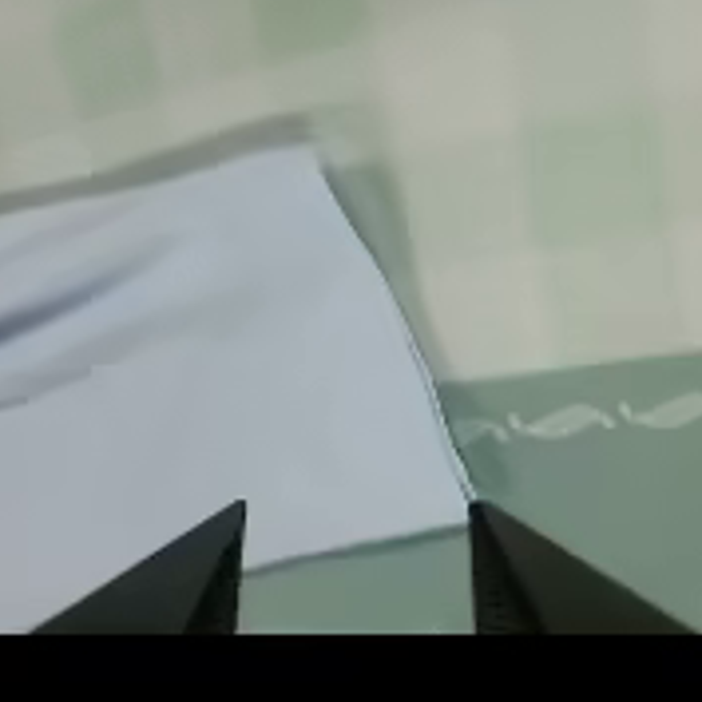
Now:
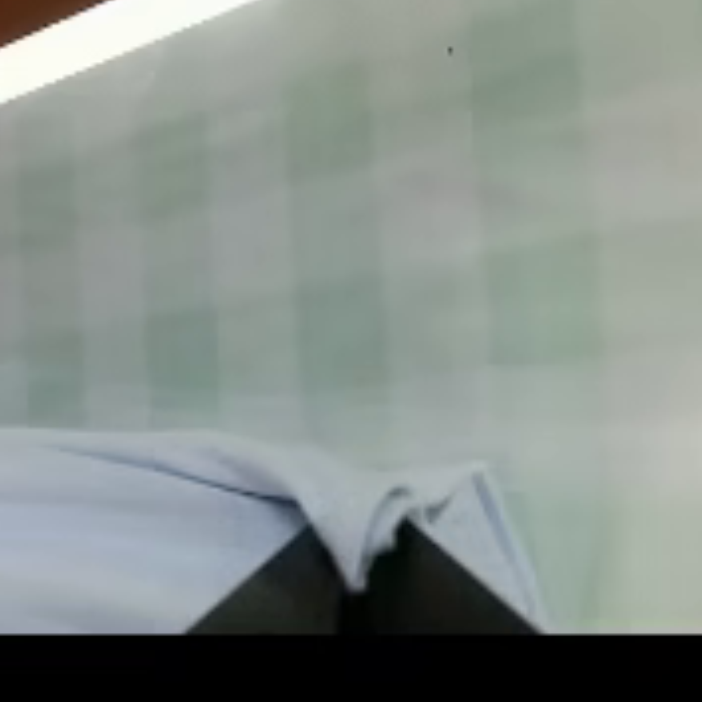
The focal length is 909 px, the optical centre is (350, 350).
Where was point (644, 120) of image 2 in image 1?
out of view
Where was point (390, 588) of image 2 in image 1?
on the gripper
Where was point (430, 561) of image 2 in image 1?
on the gripper
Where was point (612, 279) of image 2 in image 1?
out of view
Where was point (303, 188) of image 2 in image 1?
out of view
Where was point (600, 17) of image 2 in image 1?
out of view
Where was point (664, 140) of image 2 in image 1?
out of view
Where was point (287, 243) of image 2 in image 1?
out of view
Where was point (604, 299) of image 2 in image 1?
out of view
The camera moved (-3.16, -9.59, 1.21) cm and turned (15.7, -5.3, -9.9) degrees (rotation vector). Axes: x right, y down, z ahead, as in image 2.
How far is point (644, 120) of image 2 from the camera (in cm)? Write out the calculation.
Same point in image 1: out of view, so can't triangulate
Depth by eye ≈ 29.0 cm
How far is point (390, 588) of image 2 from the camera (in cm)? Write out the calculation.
Same point in image 1: it moves with the camera, so can't triangulate
Depth by eye ≈ 15.7 cm
